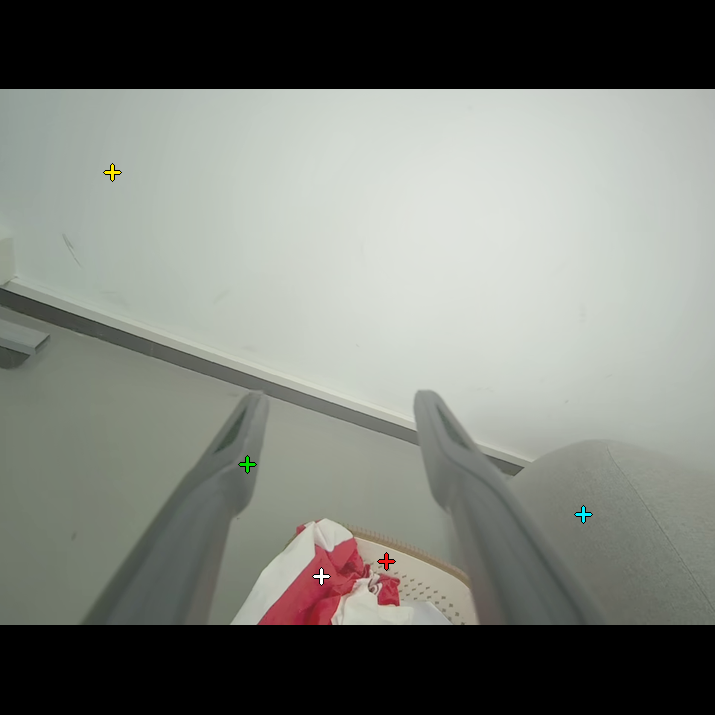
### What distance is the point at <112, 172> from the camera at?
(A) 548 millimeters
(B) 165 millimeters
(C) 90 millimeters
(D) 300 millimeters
A

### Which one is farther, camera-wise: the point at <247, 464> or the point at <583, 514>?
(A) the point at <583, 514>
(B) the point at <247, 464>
A

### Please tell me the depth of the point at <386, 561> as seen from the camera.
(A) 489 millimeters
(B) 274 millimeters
A

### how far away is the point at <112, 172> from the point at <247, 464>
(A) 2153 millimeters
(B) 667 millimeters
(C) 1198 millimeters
B

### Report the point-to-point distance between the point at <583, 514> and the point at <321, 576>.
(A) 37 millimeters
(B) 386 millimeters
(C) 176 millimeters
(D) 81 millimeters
B

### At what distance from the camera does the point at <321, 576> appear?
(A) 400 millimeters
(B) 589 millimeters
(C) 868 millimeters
A

